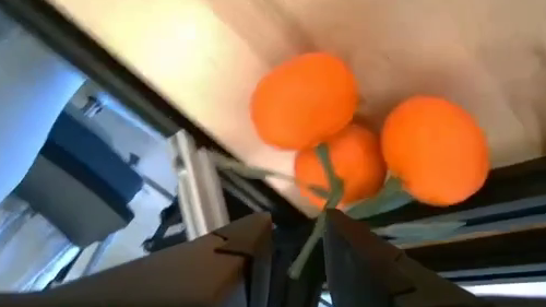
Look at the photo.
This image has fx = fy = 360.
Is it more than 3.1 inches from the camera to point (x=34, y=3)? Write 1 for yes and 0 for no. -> 1
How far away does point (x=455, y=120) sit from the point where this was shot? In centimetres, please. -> 13.1 centimetres
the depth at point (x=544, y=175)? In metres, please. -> 0.152 metres
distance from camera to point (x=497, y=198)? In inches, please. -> 6.4 inches
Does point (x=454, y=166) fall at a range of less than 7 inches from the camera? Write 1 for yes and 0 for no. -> 1
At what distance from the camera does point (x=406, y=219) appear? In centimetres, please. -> 19.0 centimetres
